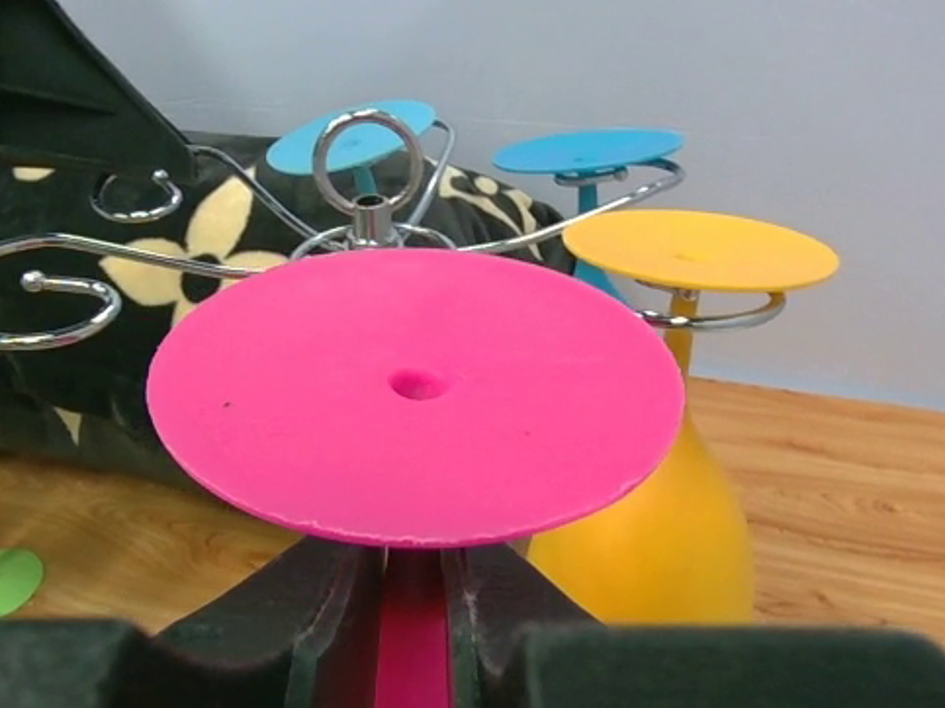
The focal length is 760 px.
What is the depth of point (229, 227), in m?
0.527
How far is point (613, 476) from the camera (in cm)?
9.0
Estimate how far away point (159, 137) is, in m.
0.298
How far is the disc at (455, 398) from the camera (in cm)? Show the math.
Real size ~ 7.1 cm
Edge pixels: (149, 398), (681, 398)
Apparent size = 681 - 149 = 532 px
Distance from the camera = focal length * real size / apparent size = 760 * 7.1 / 532 = 10.1 cm
